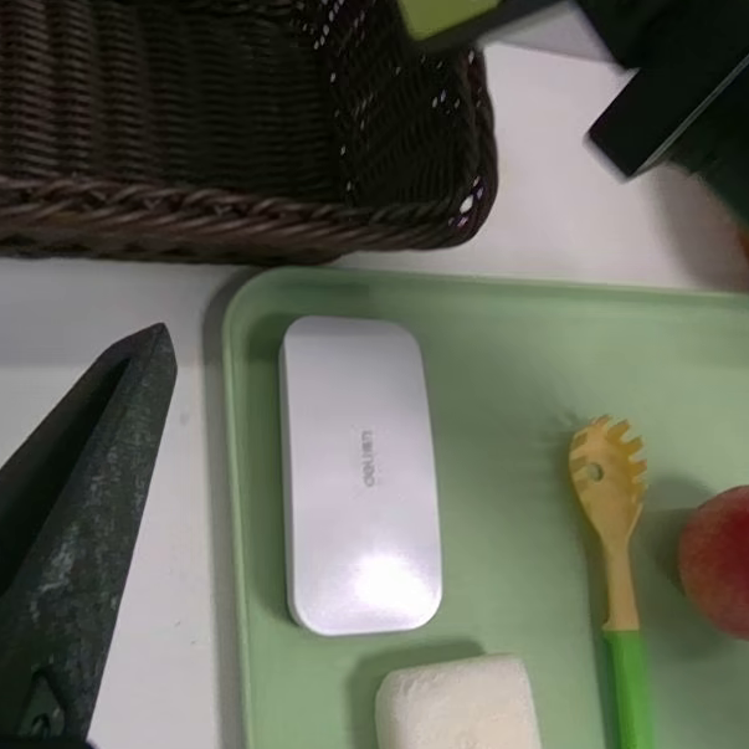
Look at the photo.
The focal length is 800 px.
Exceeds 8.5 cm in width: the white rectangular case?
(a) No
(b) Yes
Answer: a
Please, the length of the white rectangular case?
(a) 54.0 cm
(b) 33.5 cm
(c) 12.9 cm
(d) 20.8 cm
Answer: c
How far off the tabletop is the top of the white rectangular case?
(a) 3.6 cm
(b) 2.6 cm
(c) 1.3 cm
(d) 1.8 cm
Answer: a
